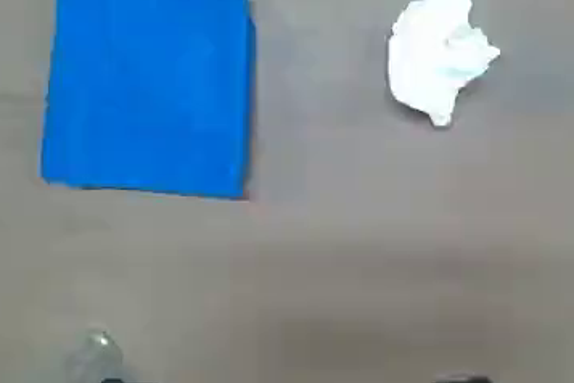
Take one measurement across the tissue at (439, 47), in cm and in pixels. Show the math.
Actual size ≈ 10.9 cm
Edge pixels: (400, 102), (471, 3)
Size in pixels = √((471 − 400)² + (102 − 3)²) = 122 px
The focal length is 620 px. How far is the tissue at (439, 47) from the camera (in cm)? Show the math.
Depth = focal length × actual size ÷ size in pixels = 620 × 10.9 ÷ 122 = 55.4 cm
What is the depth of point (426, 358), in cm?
59.8
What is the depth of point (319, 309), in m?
0.595
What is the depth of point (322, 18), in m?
0.568
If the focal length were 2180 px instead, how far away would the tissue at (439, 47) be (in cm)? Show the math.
Depth = focal length × actual size ÷ size in pixels = 2180 × 10.9 ÷ 122 = 194.8 cm
